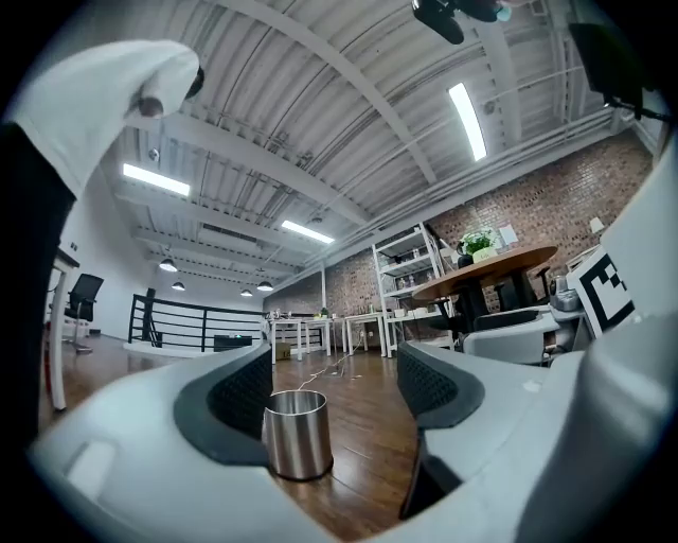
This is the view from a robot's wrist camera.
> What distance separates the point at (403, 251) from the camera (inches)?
Maybe 119.2 inches.
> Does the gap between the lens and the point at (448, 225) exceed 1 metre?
yes
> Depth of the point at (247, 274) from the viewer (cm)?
The depth is 620.6 centimetres.
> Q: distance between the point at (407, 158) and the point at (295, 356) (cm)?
Looks like 422.3 centimetres.
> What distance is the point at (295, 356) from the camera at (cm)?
Somewhere near 297.8 centimetres.
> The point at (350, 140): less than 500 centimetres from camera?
yes
